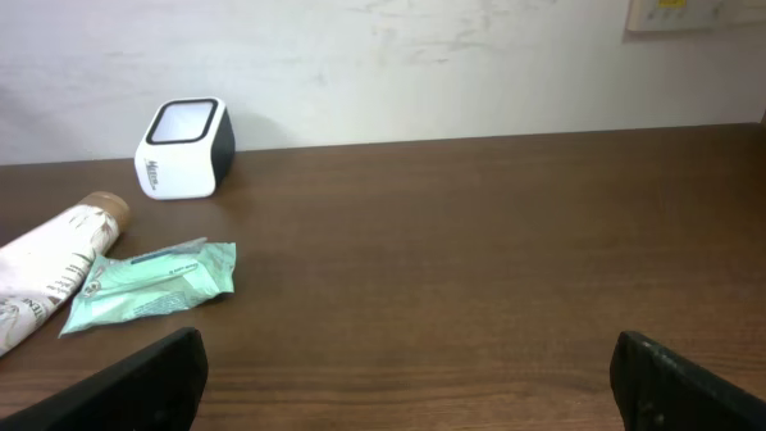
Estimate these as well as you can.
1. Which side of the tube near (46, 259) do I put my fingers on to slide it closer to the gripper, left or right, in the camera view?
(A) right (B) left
B
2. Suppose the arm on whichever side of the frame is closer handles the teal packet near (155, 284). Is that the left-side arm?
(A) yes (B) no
A
